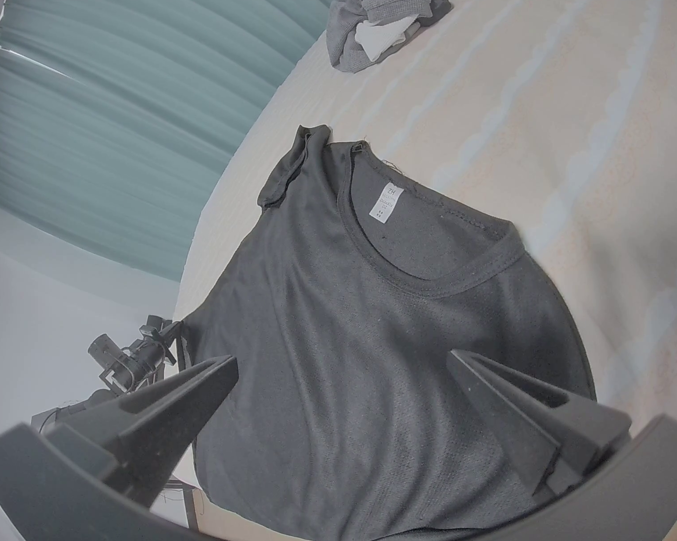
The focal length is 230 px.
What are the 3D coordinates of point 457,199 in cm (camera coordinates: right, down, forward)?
(7.8, -4.5, 13.5)

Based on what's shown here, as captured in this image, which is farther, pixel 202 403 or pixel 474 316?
pixel 474 316

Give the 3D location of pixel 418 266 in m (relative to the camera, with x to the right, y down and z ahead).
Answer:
(0.052, -0.002, 0.143)

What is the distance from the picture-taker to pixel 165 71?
858mm

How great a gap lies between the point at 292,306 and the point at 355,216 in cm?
10.8

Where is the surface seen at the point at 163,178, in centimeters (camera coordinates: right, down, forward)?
(-134.7, -66.6, 140.0)

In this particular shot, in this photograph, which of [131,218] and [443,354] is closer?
[443,354]

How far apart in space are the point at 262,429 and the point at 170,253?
94.28 inches

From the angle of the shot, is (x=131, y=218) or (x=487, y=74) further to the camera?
(x=131, y=218)

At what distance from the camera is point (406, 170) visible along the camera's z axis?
173 mm

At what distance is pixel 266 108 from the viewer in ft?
3.066

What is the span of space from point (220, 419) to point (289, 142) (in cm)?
50.5

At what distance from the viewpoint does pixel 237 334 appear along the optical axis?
0.312 m

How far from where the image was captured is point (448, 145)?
0.488 ft

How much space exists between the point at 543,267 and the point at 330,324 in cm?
14.9

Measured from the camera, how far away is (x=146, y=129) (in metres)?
1.083

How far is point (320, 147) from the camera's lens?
276mm

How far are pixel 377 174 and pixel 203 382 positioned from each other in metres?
0.195

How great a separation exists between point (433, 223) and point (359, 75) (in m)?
0.321

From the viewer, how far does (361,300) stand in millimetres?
171

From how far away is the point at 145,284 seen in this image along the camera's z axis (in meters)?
1.997

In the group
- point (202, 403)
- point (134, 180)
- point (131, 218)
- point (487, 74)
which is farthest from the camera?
point (131, 218)

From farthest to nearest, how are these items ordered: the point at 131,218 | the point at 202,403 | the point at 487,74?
1. the point at 131,218
2. the point at 487,74
3. the point at 202,403
